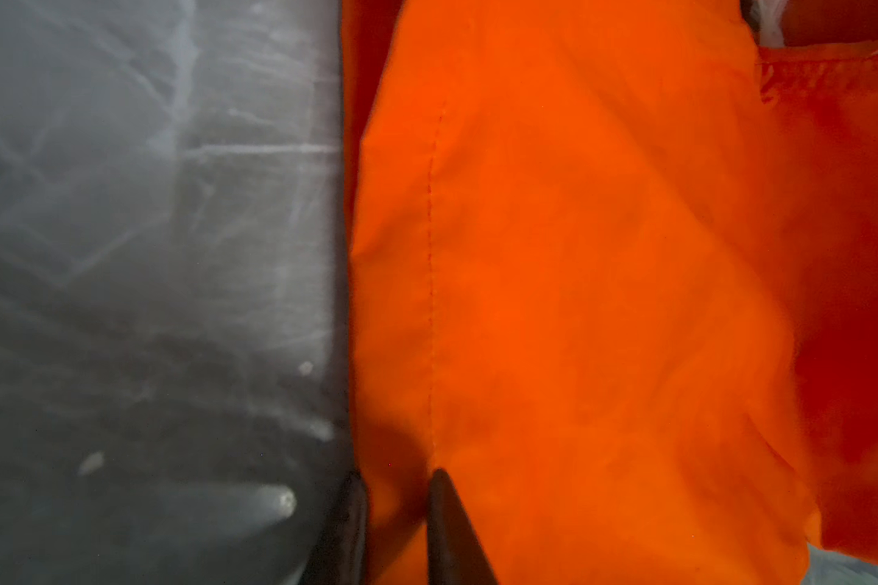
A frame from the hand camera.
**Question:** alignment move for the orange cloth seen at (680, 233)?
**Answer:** right 10.0 cm, then up 3.2 cm

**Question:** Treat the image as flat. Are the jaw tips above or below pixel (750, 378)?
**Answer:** below

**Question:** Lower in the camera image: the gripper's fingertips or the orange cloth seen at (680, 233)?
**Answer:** the gripper's fingertips

